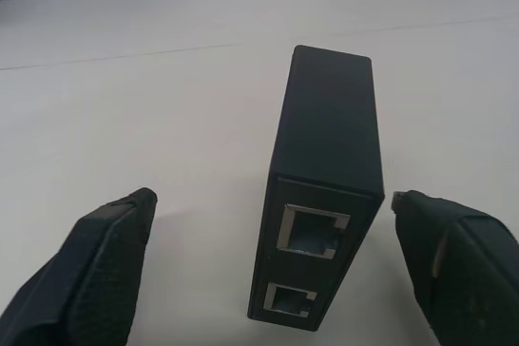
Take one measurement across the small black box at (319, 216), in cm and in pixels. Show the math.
Real size ~ 7.4 cm
Endpoints: (298, 327), (351, 54)
Size in pixels = sqrt((351 - 298)**2 + (327 - 54)**2) = 278 px
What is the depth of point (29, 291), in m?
0.060
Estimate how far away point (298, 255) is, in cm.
8.9
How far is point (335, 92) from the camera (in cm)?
8.7
